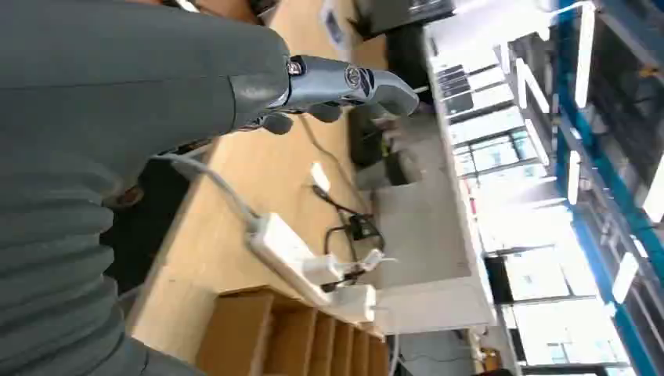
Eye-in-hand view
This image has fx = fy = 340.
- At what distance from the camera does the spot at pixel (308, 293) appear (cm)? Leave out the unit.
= 48.4
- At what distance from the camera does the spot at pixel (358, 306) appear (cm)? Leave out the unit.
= 51.2
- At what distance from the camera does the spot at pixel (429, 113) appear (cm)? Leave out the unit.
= 104.3
